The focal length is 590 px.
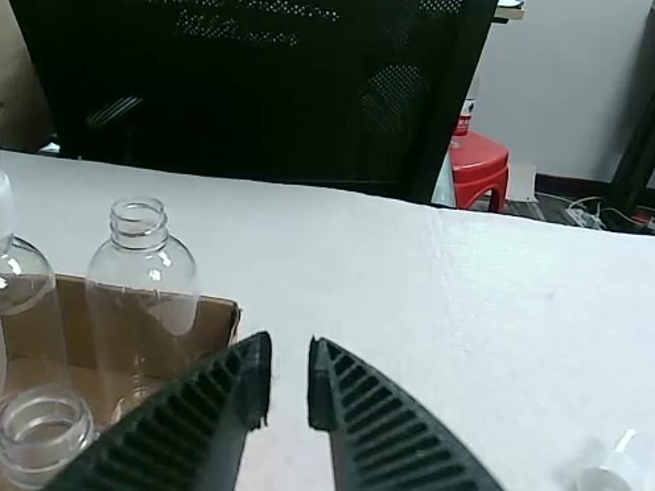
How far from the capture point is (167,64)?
0.612 meters

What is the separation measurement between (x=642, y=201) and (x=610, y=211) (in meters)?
0.121

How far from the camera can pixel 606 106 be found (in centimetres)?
226.8

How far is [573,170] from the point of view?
95.70 inches

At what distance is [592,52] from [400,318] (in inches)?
83.04

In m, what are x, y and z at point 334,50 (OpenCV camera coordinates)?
(0.007, -0.187, 0.578)

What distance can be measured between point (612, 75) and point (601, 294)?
6.689 ft

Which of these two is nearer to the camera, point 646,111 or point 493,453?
point 493,453

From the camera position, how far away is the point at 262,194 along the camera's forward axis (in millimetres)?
514

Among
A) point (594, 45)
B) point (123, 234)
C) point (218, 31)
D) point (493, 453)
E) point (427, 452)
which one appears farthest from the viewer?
point (594, 45)

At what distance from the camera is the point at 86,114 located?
664 millimetres

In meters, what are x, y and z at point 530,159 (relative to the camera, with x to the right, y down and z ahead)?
(0.806, -0.344, 2.420)

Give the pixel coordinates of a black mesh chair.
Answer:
(268, 61)

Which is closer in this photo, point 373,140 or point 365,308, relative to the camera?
point 365,308

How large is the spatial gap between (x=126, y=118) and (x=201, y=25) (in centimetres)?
14.9

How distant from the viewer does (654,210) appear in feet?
7.858

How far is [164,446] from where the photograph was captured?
0.093 metres

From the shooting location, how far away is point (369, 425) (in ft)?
0.356
